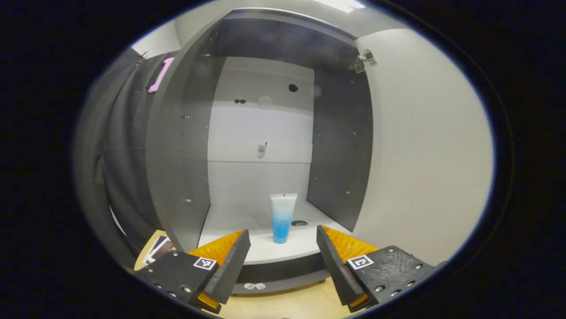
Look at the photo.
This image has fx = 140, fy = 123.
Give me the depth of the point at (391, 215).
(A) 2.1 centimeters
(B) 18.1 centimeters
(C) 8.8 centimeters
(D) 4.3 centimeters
B
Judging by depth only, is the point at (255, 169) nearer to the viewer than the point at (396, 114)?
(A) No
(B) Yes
A
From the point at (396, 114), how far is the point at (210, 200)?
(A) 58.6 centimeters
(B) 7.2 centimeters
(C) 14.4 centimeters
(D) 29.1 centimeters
A
